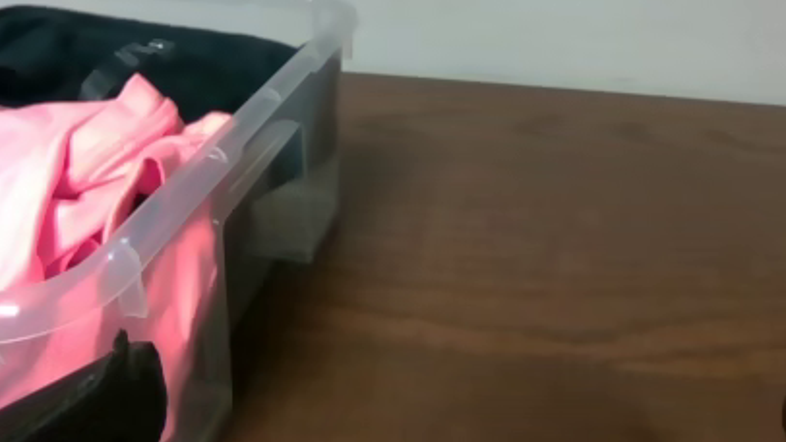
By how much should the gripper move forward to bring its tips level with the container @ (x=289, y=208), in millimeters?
Roughly 237 millimeters

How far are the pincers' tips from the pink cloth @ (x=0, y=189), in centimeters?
Roughly 20.3 centimeters

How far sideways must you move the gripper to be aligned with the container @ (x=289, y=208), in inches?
Left by 4.1 inches

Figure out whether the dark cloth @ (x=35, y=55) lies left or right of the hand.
Left

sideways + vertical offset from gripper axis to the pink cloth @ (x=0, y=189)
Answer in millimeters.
Left by 163 millimeters / down by 24 millimeters

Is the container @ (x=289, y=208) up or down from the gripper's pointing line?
Down

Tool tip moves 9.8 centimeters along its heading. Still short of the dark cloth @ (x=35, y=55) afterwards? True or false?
True

